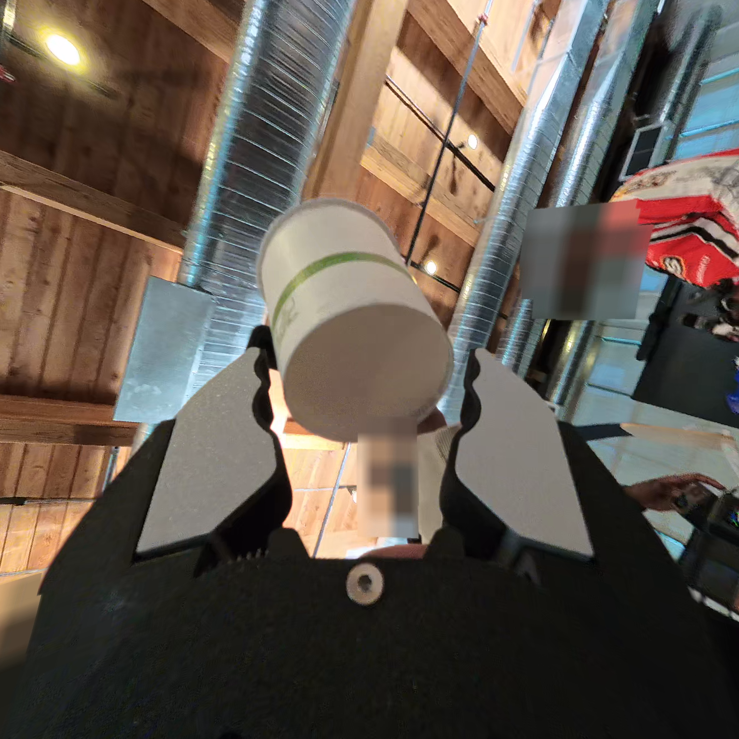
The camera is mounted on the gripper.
Question: I'd like to know which is nearer the camera: point 423,290 or point 357,263.
Answer: point 357,263

Question: Estimate the distance from the camera to point 174,293. Answer in m. No need to be exact.
Answer: 1.5 m

Question: Could you estimate how far point 104,261 is from the camera? Answer in m. No need to be exact.
Answer: 2.0 m

Question: how far point 357,263 from point 321,665
Answer in m. No need to be exact.
Answer: 0.1 m

Question: Where along the depth axis is point 413,226, counting from the camera? Answer in m. No need to be exact.
Answer: 3.1 m

